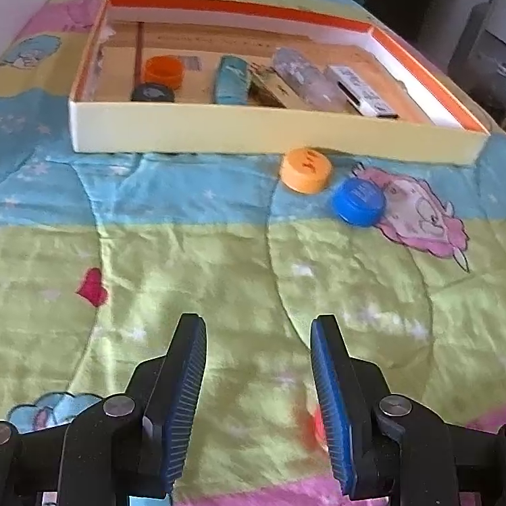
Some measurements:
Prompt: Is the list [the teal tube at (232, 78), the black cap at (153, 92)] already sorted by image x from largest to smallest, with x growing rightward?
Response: yes

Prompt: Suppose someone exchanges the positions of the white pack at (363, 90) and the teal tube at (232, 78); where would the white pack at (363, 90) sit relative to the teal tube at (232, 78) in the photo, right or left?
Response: left

